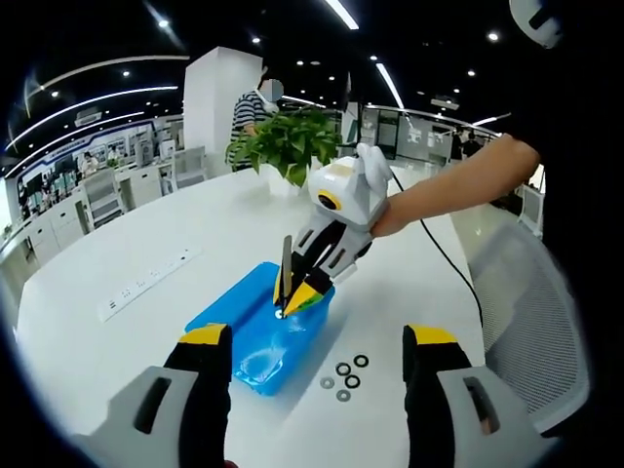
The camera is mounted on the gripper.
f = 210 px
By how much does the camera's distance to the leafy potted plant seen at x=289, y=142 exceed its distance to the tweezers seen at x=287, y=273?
34.3 cm

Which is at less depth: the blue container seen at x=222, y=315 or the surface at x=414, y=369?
The surface at x=414, y=369

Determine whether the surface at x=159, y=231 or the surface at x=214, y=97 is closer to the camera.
The surface at x=159, y=231

